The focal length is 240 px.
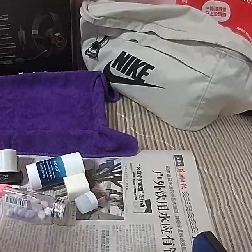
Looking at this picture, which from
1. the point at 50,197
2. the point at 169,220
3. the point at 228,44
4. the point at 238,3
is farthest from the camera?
the point at 238,3

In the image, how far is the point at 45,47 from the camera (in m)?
0.502

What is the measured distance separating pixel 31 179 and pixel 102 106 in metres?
0.180

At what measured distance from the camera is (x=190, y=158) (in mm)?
364

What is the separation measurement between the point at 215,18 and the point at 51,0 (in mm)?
349

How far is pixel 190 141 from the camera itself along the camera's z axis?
415 mm

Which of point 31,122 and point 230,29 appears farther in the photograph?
point 230,29

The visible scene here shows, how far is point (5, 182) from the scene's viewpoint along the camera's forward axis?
29.0 centimetres

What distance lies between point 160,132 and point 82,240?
24.1cm

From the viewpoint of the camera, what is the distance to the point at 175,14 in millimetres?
415

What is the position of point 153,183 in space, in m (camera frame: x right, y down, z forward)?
(0.040, 0.080, 0.328)

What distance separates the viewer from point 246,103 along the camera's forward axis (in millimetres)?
389

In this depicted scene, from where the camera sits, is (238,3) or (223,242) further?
(238,3)

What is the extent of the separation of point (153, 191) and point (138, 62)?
0.235 metres

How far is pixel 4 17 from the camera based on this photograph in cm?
44.2

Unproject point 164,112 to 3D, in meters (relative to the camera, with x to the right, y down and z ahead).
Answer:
(0.070, -0.025, 0.437)

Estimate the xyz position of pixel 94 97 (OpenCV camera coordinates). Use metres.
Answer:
(-0.057, -0.054, 0.442)

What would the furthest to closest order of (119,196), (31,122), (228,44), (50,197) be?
1. (31,122)
2. (228,44)
3. (119,196)
4. (50,197)

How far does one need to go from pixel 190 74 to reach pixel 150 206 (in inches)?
8.51

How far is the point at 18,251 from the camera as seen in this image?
22.4cm

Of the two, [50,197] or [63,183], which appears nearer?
[50,197]

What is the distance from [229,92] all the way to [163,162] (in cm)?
16.0

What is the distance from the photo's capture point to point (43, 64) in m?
0.526
